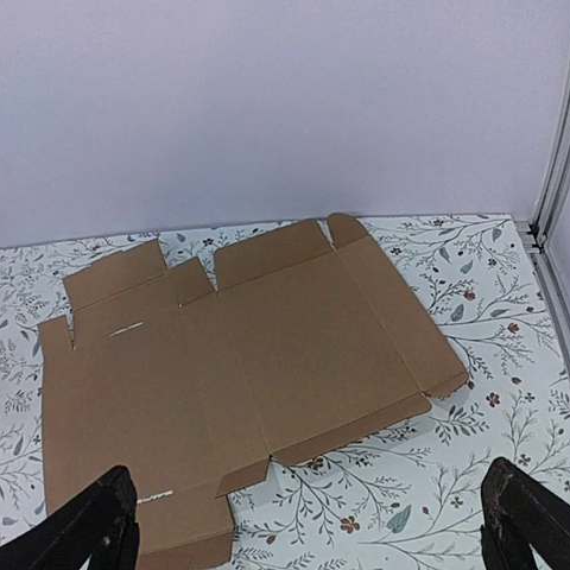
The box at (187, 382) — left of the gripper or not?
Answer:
yes
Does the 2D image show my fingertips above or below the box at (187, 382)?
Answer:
below
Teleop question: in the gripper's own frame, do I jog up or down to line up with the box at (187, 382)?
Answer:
down
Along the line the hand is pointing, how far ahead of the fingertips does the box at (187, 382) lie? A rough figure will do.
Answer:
0.32 m
